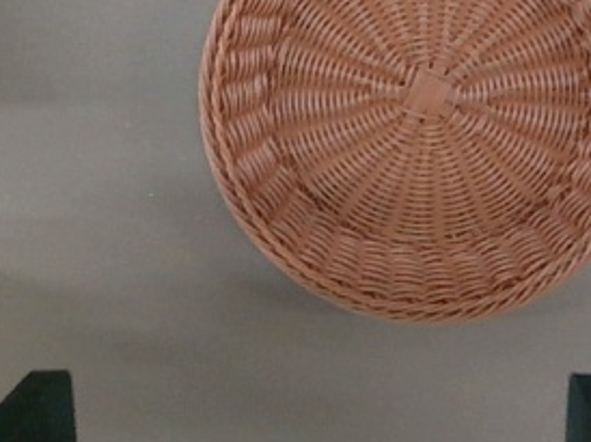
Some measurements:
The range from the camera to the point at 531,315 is 60.3 cm.
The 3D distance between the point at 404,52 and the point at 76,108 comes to 23.6 cm.
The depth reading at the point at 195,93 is 59.3 cm.
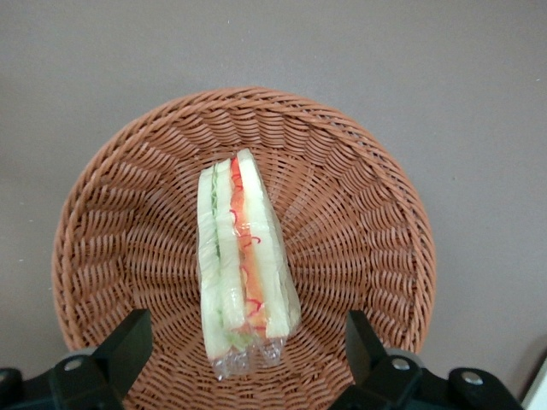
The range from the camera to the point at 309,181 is 28.8 cm.
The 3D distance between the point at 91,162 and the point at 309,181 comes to 17.1 cm.
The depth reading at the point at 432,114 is 29.5 cm.
